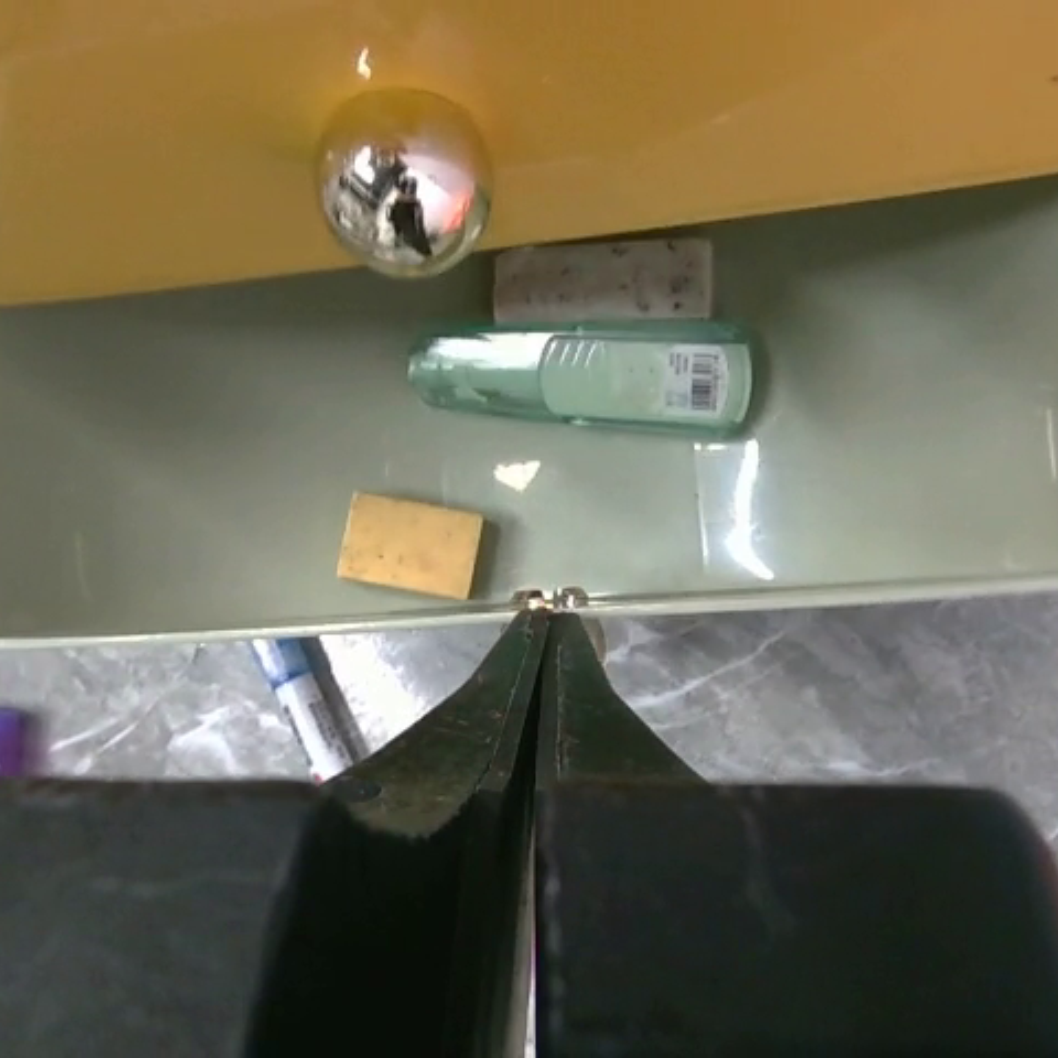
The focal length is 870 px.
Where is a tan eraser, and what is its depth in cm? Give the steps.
Location: (408, 545)
Opposite edges: (345, 534), (475, 558)
Size in the image = sqrt((475 - 345)**2 + (558 - 534)**2) = 132 px
Real size ~ 3.4 cm
Depth = focal length * real size / size in the image = 870 * 3.4 / 132 = 22.4 cm
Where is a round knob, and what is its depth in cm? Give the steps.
Location: (408, 181)
Opposite edges: (405, 89), (405, 276)
Size in the image = 276 - 89 = 187 px
Real size ~ 2.3 cm
Depth = focal length * real size / size in the image = 870 * 2.3 / 187 = 10.7 cm
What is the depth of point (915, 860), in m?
0.032
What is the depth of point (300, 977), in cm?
3.3
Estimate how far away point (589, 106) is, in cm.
11.5
